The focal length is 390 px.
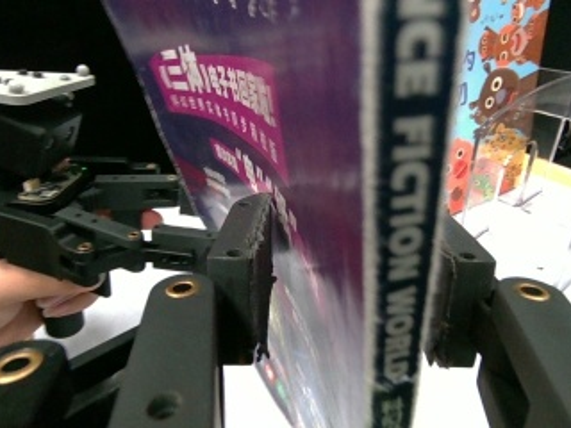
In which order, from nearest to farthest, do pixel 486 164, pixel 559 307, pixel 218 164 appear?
1. pixel 559 307
2. pixel 218 164
3. pixel 486 164

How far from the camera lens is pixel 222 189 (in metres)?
0.168

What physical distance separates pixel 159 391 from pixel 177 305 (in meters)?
0.018

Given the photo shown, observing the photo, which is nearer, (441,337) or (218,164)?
(441,337)

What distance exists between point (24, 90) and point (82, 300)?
0.409ft

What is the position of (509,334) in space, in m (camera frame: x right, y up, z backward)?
(0.040, -0.021, -0.067)

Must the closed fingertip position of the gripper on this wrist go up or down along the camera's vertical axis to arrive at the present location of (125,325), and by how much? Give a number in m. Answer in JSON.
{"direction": "down", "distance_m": 0.082}

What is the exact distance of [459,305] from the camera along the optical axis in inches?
3.17

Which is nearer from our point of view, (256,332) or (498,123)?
(256,332)

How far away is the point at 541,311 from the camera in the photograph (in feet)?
0.218

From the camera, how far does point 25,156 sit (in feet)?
0.651

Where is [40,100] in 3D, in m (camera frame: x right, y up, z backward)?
(-0.121, 0.056, -0.197)

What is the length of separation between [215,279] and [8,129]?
0.585ft

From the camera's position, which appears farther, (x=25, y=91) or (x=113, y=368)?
(x=25, y=91)

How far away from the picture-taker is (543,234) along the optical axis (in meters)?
0.339

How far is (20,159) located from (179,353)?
19.2cm

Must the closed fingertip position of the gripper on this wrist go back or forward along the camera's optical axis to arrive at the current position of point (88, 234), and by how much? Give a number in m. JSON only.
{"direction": "forward", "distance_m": 0.078}

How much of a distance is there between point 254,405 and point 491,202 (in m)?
0.300

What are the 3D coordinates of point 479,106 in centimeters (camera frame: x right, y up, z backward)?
(17.4, 9.7, -33.8)

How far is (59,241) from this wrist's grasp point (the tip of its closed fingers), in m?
0.136

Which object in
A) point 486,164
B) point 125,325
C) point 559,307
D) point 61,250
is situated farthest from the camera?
point 486,164

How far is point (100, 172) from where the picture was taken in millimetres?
250

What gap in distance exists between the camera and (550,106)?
1.134 ft

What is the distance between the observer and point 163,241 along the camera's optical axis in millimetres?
197

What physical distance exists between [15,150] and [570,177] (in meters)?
0.500

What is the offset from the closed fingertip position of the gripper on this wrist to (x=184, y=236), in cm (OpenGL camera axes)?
(-6.4, -0.5, -8.5)

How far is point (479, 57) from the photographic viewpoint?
313 mm
